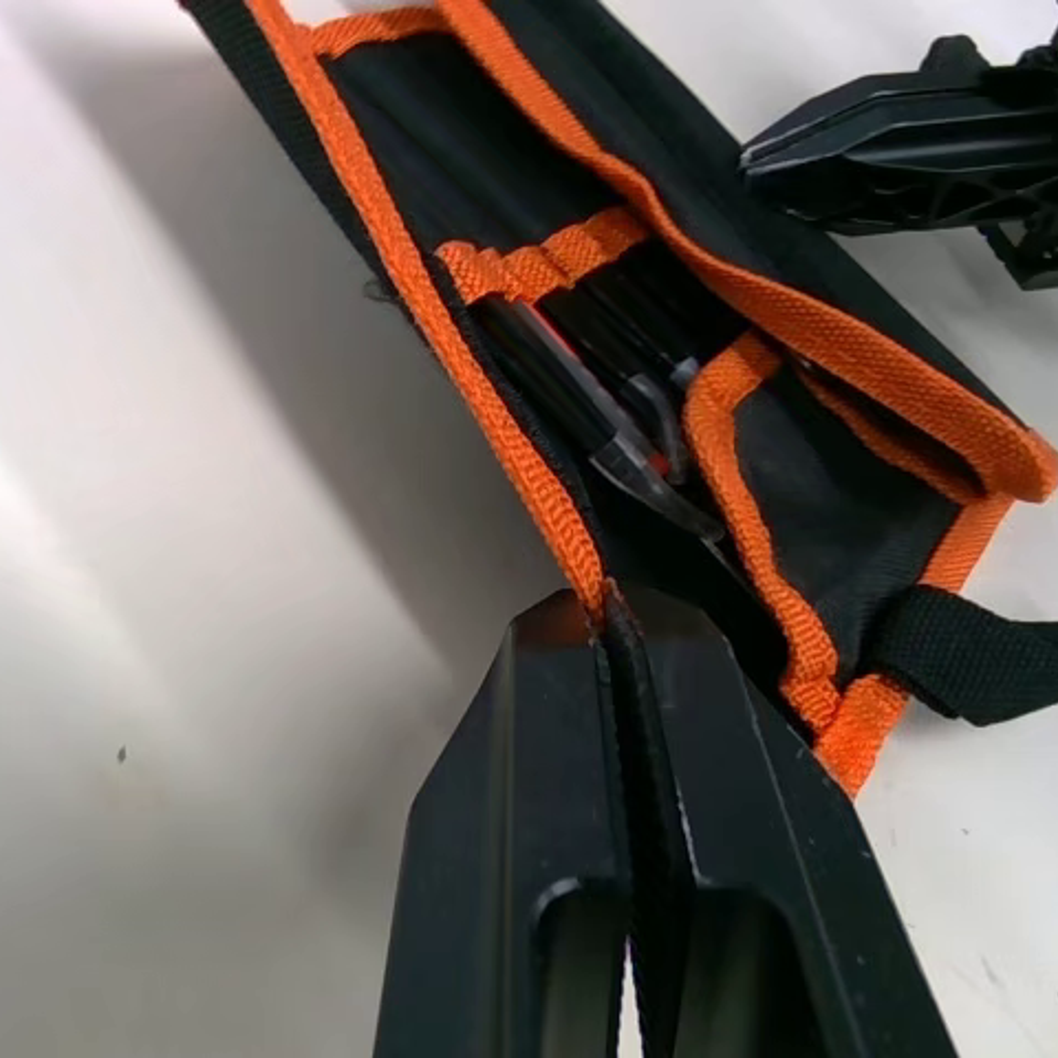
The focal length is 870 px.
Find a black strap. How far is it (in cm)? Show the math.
Position in the image: (979, 666)
Edges: (980, 723), (1004, 618)
Span in the image = √((1004 − 980)² + (723 − 618)²) = 108 px
Actual span ≈ 1.7 cm
Depth = focal length × actual span ÷ span in the image = 870 × 1.7 ÷ 108 = 13.7 cm
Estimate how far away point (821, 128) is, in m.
0.18
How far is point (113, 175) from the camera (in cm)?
14.3
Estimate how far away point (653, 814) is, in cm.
6.4
